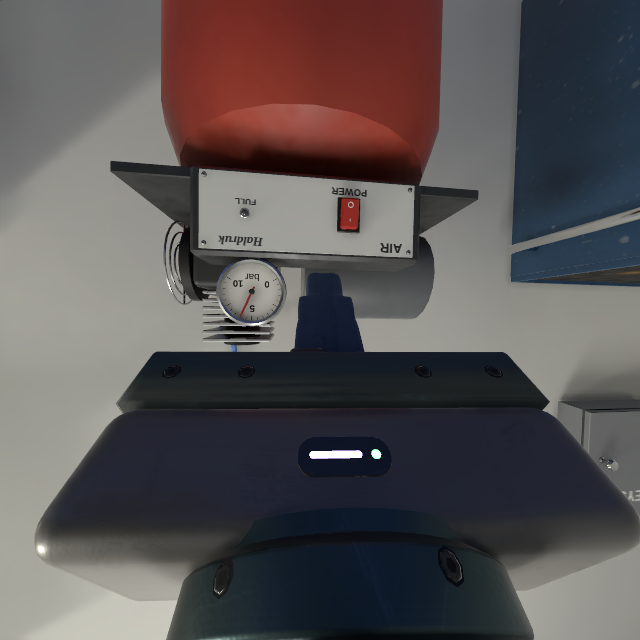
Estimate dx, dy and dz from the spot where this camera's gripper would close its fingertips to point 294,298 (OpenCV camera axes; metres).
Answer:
(-0.074, -0.040, 0.556)

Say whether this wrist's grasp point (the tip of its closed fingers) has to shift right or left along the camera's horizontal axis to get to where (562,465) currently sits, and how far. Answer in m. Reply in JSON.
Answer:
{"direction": "right", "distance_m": 0.047}

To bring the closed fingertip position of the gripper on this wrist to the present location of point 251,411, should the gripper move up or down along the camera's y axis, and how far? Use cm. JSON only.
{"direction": "down", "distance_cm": 4.3}

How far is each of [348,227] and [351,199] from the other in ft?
0.088

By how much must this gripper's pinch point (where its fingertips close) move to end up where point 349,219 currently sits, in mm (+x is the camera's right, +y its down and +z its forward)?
(28, -80, 93)

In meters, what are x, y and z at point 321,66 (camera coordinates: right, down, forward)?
(0.001, -0.230, 0.229)

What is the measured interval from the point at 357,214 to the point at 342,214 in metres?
0.015

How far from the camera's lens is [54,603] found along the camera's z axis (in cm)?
67.1

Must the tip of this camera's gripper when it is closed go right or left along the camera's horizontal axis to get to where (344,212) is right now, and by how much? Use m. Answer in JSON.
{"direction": "right", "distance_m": 0.023}

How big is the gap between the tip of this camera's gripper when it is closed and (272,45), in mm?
234

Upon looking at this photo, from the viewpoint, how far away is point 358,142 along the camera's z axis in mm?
274

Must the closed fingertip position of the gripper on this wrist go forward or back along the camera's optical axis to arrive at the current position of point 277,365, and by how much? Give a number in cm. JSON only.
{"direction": "back", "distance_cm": 8.9}

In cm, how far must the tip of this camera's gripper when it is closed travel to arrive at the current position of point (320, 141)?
19.9

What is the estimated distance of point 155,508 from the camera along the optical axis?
4.4 cm

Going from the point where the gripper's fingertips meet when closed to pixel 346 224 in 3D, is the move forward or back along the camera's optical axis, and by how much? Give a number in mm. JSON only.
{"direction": "forward", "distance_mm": 93}

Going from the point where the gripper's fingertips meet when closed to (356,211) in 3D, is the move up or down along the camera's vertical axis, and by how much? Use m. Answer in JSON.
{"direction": "up", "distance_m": 0.088}

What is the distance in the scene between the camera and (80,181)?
0.646 metres

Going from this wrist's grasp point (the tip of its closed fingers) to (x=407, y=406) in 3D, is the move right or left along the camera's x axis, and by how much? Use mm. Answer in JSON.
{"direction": "right", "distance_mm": 21}

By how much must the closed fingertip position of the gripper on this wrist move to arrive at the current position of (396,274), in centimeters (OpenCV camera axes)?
(11.4, -4.8, 22.0)
